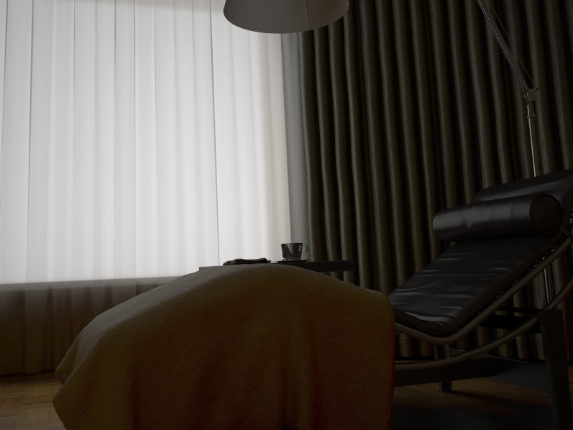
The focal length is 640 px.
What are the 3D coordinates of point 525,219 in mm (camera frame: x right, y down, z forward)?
(759, 13, 2050)

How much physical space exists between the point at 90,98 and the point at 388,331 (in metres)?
2.31

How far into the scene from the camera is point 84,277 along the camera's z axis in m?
3.29

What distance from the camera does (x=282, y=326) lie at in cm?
166

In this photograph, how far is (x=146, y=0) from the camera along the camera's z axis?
3501mm

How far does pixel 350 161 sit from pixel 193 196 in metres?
0.91

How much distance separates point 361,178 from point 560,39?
1.20 meters

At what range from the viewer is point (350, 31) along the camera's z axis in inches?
140

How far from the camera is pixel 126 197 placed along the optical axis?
338cm

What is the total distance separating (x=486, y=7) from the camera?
2.67 metres

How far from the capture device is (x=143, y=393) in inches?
61.0

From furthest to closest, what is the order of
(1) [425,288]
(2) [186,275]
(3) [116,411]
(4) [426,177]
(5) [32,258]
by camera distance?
(4) [426,177] → (5) [32,258] → (1) [425,288] → (2) [186,275] → (3) [116,411]

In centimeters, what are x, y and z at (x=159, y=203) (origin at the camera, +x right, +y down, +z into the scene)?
(-69, -6, 343)

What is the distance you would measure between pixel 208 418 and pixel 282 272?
409 mm

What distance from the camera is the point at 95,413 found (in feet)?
4.96

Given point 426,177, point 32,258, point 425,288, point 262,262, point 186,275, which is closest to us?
point 186,275

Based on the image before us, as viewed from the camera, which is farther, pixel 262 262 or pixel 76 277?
pixel 76 277

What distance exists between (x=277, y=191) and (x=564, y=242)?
1.90 meters

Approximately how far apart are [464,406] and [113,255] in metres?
1.93

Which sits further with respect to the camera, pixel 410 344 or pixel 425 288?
pixel 410 344

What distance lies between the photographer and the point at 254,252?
11.8ft

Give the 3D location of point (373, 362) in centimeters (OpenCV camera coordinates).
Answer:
(23, 39, 173)

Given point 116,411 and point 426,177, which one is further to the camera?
point 426,177
